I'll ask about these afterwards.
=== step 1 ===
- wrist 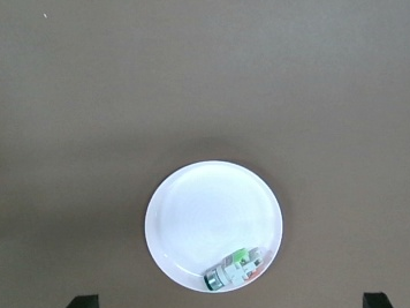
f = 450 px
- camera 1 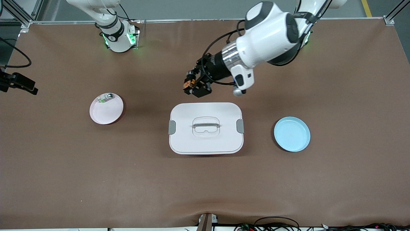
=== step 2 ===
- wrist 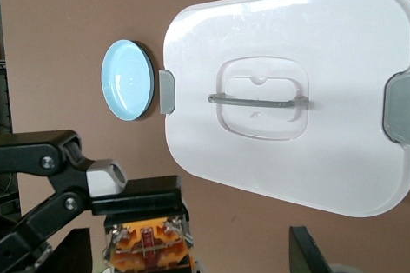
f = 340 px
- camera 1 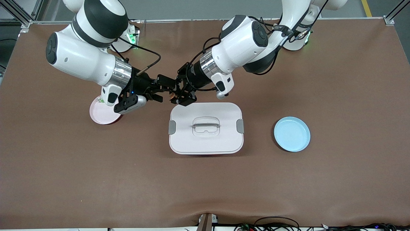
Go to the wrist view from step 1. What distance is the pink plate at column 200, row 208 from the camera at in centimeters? 60.5 centimeters
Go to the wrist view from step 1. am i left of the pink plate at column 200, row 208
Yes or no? No
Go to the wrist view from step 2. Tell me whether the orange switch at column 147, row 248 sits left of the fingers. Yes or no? Yes
